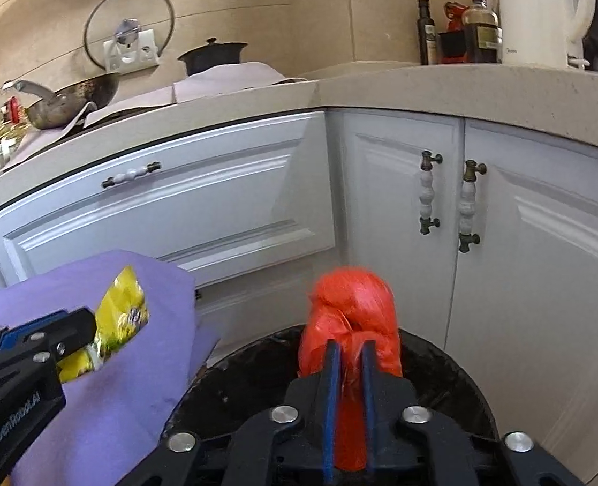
**Question:** Need to know if the spot at pixel (108, 62) is further from the camera than the bin seen at (254, 379).
1) Yes
2) No
**Answer:** 1) Yes

**Question:** I'd like the distance from the camera to the spot at pixel (383, 346).
1) 3.5 cm
2) 12.3 cm
3) 6.6 cm
4) 1.9 cm
**Answer:** 2) 12.3 cm

**Question:** Depth to the spot at pixel (243, 454), please.
1) 1.7 cm
2) 6.2 cm
3) 3.3 cm
4) 11.9 cm
**Answer:** 2) 6.2 cm

**Question:** Looking at this photo, what's the depth of the spot at pixel (450, 365)?
1) 44.7 cm
2) 24.4 cm
**Answer:** 2) 24.4 cm

**Question:** Please tell me the depth of the spot at pixel (262, 356) as seen from the camera.
1) 32.5 cm
2) 67.2 cm
**Answer:** 1) 32.5 cm

**Question:** What depth would a depth sensor at the camera report for the spot at pixel (318, 23)?
1) 57.6 cm
2) 84.4 cm
3) 39.4 cm
**Answer:** 2) 84.4 cm

**Question:** If I'm looking through this camera, how far away is the spot at pixel (482, 278)?
1) 8.0 cm
2) 17.5 cm
3) 38.3 cm
4) 83.9 cm
**Answer:** 3) 38.3 cm

